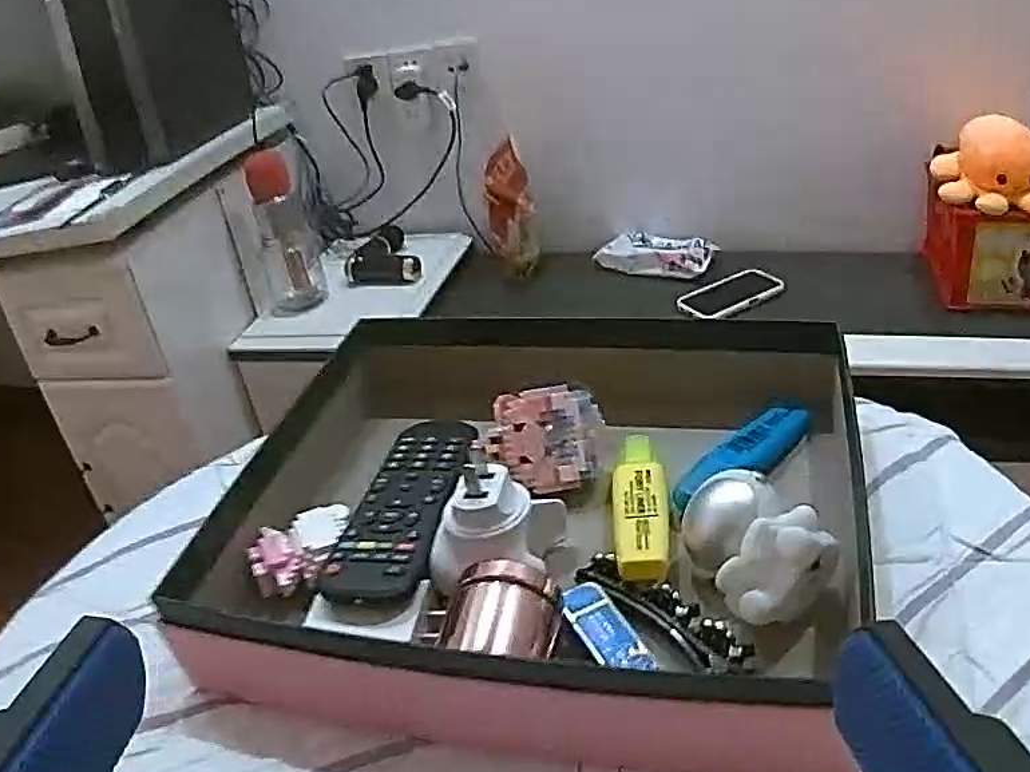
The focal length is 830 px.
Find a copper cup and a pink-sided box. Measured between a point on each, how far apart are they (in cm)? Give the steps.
Copper cup: pixel (500, 609), depth ≈ 30.3 cm
Pink-sided box: pixel (500, 703), depth ≈ 27.8 cm
Offset in the image plane ≈ 2.9 cm
Depth offset = 30.3 - 27.8 = 2.5 cm
Distance = sqrt(offset in the image plane^2 + depth offset^2) = sqrt(2.9^2 + 2.5^2) = 3.8 cm
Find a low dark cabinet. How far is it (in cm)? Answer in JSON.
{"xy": [902, 295], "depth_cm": 114.3}
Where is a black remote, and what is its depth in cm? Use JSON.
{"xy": [396, 511], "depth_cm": 38.0}
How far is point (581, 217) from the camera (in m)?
1.41
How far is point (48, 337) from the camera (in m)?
1.15
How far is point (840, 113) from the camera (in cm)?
117.8
